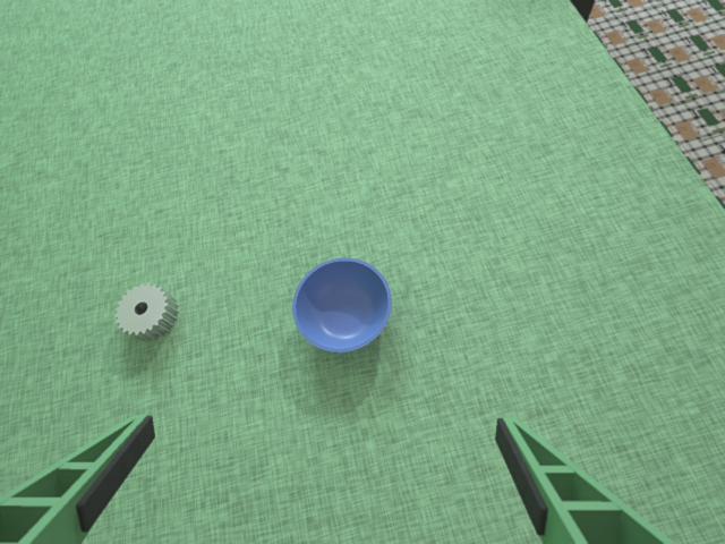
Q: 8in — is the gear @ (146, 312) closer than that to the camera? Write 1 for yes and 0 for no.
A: 0
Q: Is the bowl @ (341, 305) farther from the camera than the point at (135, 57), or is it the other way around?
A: The point at (135, 57) is the more distant one.
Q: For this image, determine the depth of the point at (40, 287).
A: 16.8in, roughly.
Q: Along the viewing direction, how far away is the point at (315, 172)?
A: 17.5in or so.
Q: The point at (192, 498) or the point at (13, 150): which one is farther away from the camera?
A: The point at (13, 150) is further.
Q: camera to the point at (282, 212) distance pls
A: The point at (282, 212) sits about 16.9in away.
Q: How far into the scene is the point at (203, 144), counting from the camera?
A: Close to 18.9in.
